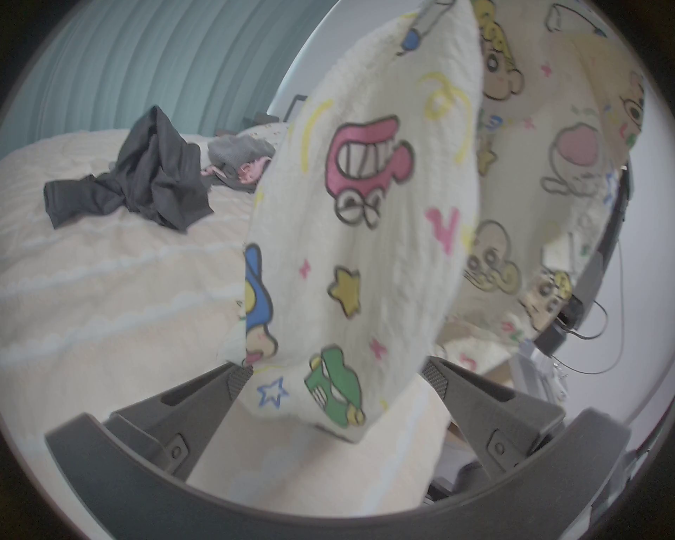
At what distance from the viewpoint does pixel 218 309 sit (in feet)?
0.520

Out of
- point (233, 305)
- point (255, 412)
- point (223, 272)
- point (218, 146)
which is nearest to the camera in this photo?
point (255, 412)

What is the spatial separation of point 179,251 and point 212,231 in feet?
0.230

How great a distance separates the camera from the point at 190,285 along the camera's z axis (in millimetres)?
158

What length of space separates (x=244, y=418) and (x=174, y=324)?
9.9 cm

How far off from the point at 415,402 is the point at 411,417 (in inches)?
0.85

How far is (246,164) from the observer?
0.387 m

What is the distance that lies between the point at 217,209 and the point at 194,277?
0.182m

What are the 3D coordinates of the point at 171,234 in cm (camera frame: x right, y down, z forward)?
(-22.0, -4.7, 18.9)

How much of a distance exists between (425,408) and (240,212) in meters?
0.424

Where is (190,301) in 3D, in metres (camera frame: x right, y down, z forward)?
(-0.143, 0.031, 0.147)

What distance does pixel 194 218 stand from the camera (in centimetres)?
23.2

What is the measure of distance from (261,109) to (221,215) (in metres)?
1.523

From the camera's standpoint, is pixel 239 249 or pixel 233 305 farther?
pixel 239 249

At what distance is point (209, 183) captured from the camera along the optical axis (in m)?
0.331

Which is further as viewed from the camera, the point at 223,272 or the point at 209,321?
the point at 223,272

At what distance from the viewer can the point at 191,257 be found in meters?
0.184

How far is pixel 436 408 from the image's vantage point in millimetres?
176

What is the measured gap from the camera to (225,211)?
0.969ft

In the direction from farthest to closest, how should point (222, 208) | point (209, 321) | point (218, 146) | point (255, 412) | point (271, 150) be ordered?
point (271, 150) → point (218, 146) → point (222, 208) → point (209, 321) → point (255, 412)

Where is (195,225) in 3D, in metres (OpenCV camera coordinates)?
(-0.212, -0.066, 0.229)

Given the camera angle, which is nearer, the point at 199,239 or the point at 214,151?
the point at 199,239

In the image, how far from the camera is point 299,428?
0.365 feet
